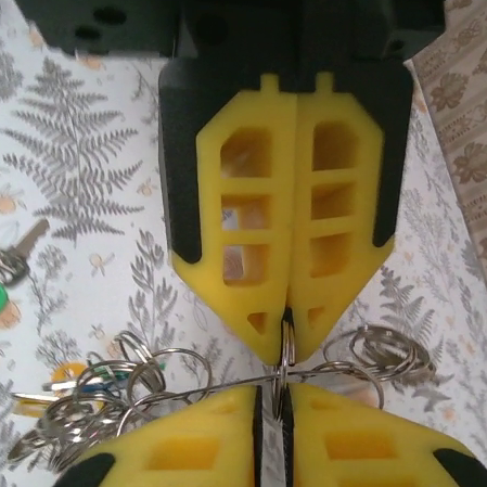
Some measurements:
What lateral direction should the gripper take to retreat from the bare metal key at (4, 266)?
Answer:
right
Does a forward translation of 10 inches carry the gripper's fingertips past the point level with the bare metal key?
Answer:
yes
